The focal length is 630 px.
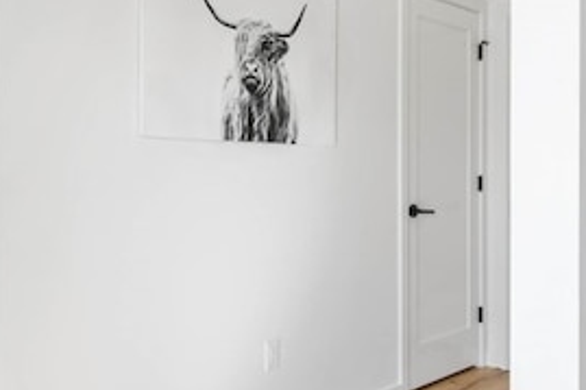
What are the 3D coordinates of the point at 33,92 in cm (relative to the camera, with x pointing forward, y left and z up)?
(178, 77, 30)

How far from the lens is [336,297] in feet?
9.49

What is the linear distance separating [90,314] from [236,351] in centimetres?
67

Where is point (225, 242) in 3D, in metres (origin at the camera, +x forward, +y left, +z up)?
(2.38, 0.26, -0.18)

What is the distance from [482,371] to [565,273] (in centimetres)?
292

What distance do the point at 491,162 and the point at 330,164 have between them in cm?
141

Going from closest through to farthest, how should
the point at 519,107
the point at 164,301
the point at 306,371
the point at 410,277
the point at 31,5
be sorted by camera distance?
the point at 519,107
the point at 31,5
the point at 164,301
the point at 306,371
the point at 410,277

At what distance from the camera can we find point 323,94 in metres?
2.76

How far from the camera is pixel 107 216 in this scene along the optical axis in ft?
6.55

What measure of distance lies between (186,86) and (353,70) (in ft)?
3.36

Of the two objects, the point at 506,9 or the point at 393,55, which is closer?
the point at 393,55

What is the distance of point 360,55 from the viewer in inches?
117

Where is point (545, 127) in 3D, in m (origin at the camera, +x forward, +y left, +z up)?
(1.08, -0.40, 0.11)

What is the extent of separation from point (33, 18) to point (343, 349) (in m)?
1.94

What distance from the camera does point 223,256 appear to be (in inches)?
93.7

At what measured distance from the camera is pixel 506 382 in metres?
3.60

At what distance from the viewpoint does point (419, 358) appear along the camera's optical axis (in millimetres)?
3431

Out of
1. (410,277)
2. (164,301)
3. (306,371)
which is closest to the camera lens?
(164,301)

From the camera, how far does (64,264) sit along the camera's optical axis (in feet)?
6.20

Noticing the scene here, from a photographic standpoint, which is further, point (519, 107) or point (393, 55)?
point (393, 55)

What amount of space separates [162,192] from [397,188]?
1.43m

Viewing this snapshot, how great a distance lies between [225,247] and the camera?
238cm
